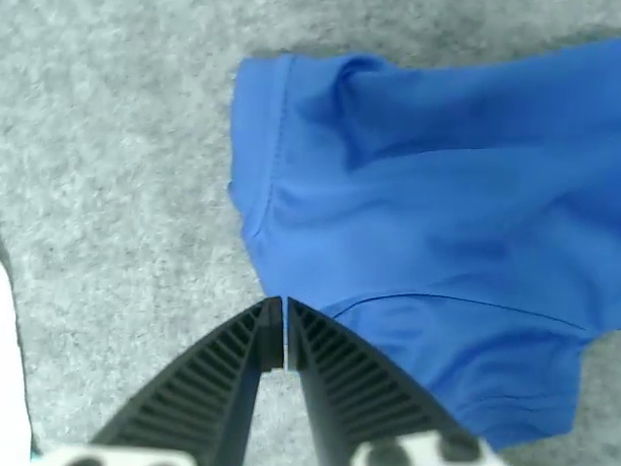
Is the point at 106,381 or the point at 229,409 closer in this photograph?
the point at 229,409

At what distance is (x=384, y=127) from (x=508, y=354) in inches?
4.86

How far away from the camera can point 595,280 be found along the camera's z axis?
0.212 meters

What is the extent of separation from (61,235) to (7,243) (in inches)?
1.10

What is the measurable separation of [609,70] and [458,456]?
0.192 m

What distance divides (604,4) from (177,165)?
0.659ft

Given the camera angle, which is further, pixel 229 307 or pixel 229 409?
pixel 229 307

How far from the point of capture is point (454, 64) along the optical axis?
0.665 feet

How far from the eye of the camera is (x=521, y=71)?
0.644ft

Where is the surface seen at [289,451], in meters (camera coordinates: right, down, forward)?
(-0.011, 0.114, 0.240)

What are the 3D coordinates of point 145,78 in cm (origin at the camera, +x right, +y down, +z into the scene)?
(-7.5, -7.0, 20.7)

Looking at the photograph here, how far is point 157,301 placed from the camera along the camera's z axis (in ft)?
0.746

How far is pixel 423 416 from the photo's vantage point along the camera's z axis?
8.4 centimetres

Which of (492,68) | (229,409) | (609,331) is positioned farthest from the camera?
(609,331)

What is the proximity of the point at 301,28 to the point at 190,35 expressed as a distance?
1.96 inches

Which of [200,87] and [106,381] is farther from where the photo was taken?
[106,381]

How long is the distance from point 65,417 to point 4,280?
7.9 centimetres

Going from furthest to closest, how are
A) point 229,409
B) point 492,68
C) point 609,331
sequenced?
point 609,331 → point 492,68 → point 229,409

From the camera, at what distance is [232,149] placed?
0.670 feet

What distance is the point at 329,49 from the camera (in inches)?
8.01

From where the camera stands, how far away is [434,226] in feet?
0.682

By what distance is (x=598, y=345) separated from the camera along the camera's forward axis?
0.225 metres

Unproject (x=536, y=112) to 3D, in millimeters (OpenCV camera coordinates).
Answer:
(98, -52, 201)
